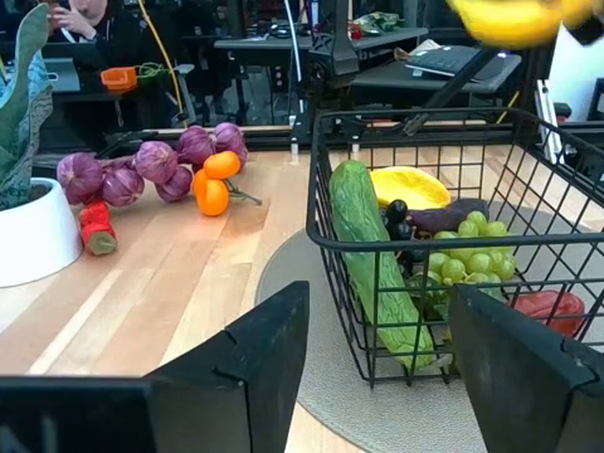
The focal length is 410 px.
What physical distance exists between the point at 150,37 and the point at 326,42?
1930mm

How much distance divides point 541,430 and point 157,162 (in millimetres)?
515

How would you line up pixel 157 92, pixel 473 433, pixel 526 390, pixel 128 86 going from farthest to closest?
pixel 157 92
pixel 128 86
pixel 473 433
pixel 526 390

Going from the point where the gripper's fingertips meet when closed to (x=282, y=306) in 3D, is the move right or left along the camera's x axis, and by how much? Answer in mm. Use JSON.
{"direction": "left", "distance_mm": 26}

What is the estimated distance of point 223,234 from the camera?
1.560 feet

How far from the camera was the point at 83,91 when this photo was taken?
1.851 meters

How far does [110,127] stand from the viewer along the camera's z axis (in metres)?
2.338

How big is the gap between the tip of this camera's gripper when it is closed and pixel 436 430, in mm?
177

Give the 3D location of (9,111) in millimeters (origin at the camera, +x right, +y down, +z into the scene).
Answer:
(-244, -97, 368)

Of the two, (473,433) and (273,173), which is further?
(273,173)

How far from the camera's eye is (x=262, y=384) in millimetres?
65

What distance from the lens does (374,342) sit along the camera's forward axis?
0.248 meters

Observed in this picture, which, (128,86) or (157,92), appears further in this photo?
(157,92)

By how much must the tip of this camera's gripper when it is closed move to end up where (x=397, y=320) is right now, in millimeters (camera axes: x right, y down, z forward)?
(38, 39, 142)

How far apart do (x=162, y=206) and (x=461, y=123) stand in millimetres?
544

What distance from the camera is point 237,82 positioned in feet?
10.842

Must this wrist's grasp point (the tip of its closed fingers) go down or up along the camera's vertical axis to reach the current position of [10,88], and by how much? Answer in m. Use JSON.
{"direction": "up", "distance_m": 0.131}

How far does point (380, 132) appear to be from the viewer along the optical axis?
71.5 centimetres

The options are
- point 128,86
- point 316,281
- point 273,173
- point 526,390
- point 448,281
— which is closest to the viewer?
point 526,390

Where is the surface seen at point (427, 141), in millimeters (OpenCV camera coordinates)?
(217, -147, 688)

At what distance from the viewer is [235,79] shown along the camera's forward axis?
329.4 cm

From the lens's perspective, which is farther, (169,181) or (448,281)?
(169,181)

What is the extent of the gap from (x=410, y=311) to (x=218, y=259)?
0.762 feet

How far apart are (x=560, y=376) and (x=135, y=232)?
49.6cm

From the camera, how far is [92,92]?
1.871 m

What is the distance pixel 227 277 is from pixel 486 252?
23.4 cm

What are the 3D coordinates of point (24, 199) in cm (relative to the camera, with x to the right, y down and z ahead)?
(-26.9, -2.6, 42.4)
